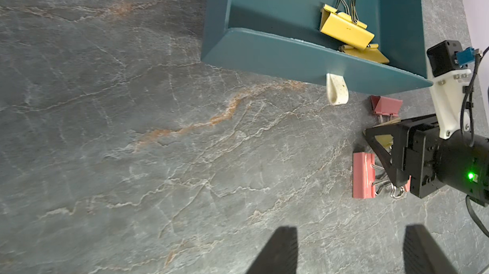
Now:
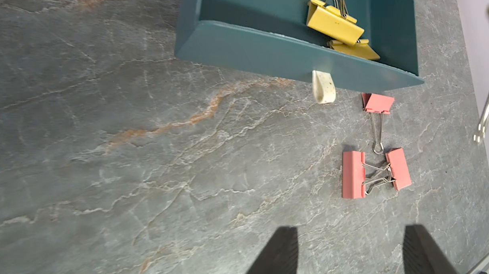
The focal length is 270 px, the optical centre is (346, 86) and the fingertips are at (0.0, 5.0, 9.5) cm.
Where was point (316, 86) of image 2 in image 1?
[330, 88]
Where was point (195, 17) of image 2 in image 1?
[225, 25]
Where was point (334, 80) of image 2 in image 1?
[346, 83]
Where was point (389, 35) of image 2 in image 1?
[397, 39]
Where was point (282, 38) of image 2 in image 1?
[301, 43]
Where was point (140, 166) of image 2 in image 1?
[166, 163]
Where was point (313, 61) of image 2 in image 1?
[328, 64]
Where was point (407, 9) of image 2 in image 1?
[415, 14]
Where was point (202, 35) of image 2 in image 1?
[230, 41]
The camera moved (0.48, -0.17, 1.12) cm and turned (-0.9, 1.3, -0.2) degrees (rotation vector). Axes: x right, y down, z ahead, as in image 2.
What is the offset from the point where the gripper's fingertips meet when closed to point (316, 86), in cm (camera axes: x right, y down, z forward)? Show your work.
In image 1: (330, 88)
Lens distortion: small
With the camera's turn undone = (330, 88) rotated by (0.9, -1.3, 0.2) degrees = (324, 84)
Parallax in x = 324 - 316 = 8 px, too small to triangulate
Depth: about 20.2 cm
Right of the camera = (x - centre x) * depth / focal length = (316 - 346) * 20.2 / 270 = -2.2 cm
Down from the camera = (y - centre y) * depth / focal length = (86 - 86) * 20.2 / 270 = 0.0 cm
Offset = (right, down, depth) - fingertips = (-2.2, 0.0, 20.2) - (0.0, 5.0, 9.5) = (-2.2, -5.0, 10.7) cm
Between the fingers? no
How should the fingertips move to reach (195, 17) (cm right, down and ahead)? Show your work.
In image 1: (225, 25)
Lens distortion: small
With the camera's turn undone = (225, 25) rotated by (0.9, -1.3, 0.2) degrees = (217, 19)
Parallax in x = 217 - 195 = 22 px
Pixels from centre = 217 - 346 = -129 px
Depth = (focal length * move right - pixels from centre * move ahead) / parallax = (270 * 0.48 - (-129) * 1.12) / 22 = (129.6 - (-144.48)) / 22 = 274.08 / 22 = 12.5 cm
Right of the camera: about -7.0 cm
Down from the camera: about -3.0 cm
Offset = (right, down, depth) - fingertips = (-7.0, -3.0, 12.5) - (0.0, 5.0, 9.5) = (-7.0, -8.0, 3.0) cm
Between the fingers? no
